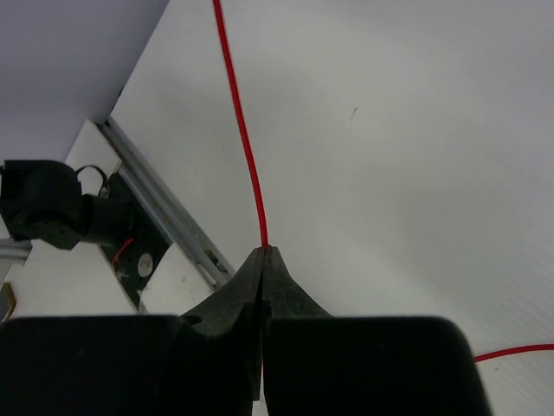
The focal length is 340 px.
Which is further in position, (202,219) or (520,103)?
(202,219)

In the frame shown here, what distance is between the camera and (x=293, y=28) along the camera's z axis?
0.362 m

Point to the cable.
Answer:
(242, 130)

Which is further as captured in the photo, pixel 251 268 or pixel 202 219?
pixel 202 219

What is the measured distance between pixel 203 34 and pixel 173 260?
307mm

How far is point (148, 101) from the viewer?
0.519 meters

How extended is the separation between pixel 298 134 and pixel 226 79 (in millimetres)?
147

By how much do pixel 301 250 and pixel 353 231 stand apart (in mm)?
50

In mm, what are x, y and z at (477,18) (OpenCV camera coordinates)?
(146, -140, 248)

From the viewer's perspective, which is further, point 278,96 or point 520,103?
point 278,96

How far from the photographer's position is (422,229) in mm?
241

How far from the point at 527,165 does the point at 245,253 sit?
237 mm

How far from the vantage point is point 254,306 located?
8.4 cm

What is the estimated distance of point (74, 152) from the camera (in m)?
0.634

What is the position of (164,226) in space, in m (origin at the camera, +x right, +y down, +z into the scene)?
(-0.140, 0.020, 0.422)

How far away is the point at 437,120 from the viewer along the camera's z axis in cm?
25.0

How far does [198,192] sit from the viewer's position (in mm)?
400

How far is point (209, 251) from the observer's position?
368 mm
